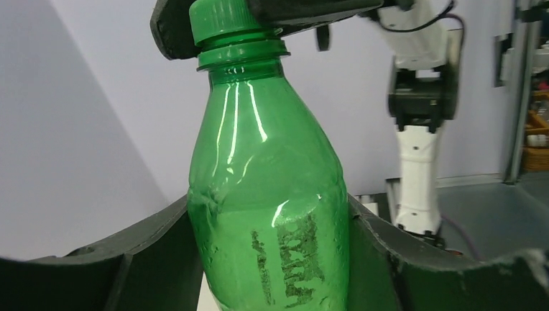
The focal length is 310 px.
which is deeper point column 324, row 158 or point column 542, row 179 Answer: point column 542, row 179
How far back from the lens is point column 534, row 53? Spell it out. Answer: sixty centimetres
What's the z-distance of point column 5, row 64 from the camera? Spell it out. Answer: sixty-seven centimetres
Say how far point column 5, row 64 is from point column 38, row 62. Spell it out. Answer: seven centimetres
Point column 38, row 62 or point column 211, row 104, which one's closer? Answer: point column 211, row 104
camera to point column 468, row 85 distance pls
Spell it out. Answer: seventy centimetres
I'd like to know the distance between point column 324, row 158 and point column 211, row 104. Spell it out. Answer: four centimetres
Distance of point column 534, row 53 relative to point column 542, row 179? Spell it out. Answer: thirty-three centimetres
